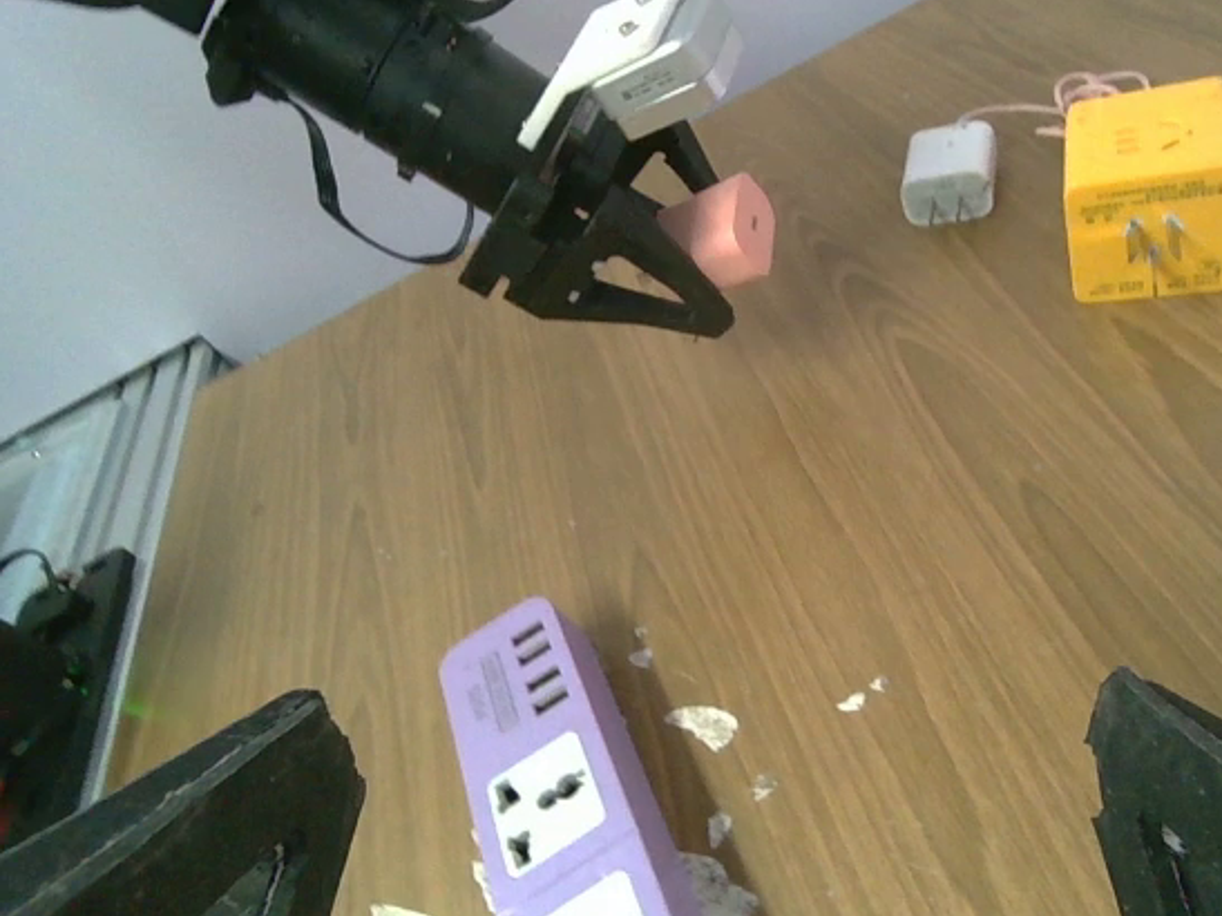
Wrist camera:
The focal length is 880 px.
Suppose the image is rotated so its right edge becomes the top edge. Would the pink plug at pixel (x=722, y=222) be above or below the white plug at pixel (x=950, y=164)?
A: above
B: below
B
If a sheet were pulled sideways across the picture so it covered the pink plug at pixel (x=722, y=222) before the white plug at pixel (x=950, y=164), which side would it come from, right or left?
A: right
B: left
B
